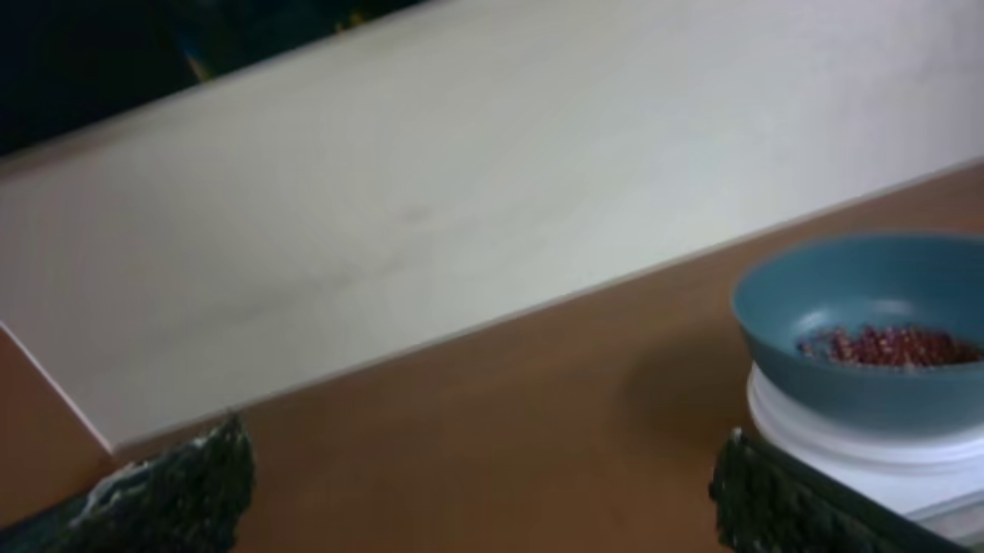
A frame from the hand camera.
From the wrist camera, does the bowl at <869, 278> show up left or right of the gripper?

right

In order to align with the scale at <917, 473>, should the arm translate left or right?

right

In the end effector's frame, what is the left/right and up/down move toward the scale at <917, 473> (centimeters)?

24.0 cm right, 15.0 cm down

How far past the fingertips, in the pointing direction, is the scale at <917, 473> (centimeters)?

around 13.1 cm

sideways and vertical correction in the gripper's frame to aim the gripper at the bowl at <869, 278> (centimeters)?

28.4 cm right, 9.3 cm down

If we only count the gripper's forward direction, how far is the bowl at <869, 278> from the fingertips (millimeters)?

around 264 mm

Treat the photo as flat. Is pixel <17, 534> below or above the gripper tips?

below

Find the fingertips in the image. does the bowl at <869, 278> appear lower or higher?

higher

